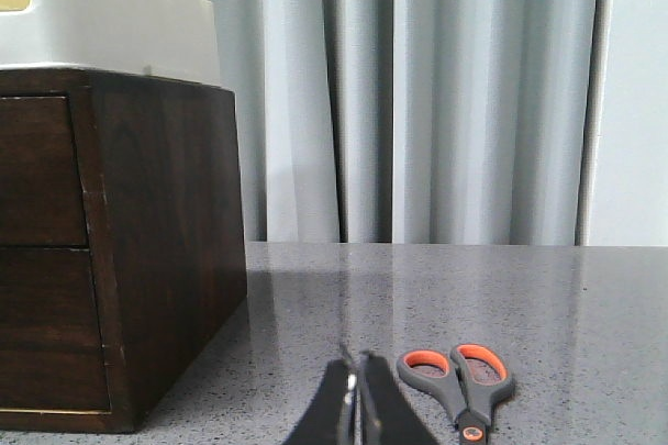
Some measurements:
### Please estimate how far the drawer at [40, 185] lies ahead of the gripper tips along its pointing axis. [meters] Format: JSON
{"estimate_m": 0.181}

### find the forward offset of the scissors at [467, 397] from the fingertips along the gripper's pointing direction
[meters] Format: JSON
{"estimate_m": 0.188}

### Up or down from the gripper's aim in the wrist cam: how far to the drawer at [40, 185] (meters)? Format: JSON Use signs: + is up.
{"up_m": 0.004}

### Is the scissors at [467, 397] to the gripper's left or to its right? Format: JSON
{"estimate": "right"}

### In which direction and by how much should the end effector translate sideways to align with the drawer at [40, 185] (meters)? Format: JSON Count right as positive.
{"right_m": -0.163}

